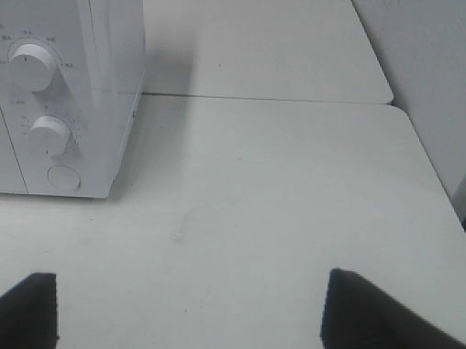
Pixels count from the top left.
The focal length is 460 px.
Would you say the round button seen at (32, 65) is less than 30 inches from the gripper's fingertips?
yes

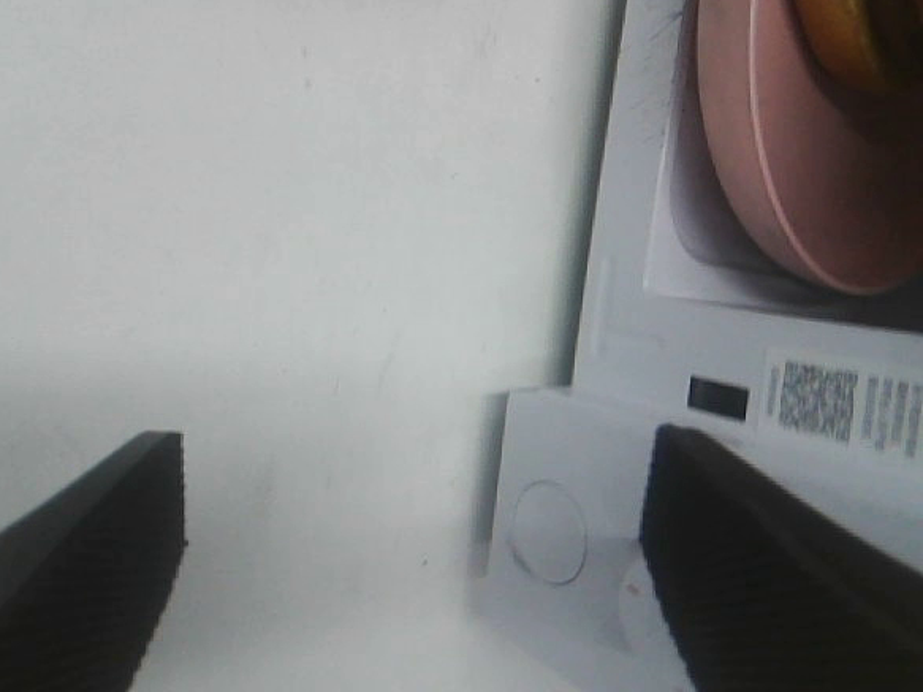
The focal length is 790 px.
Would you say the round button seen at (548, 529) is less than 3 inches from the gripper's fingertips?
no

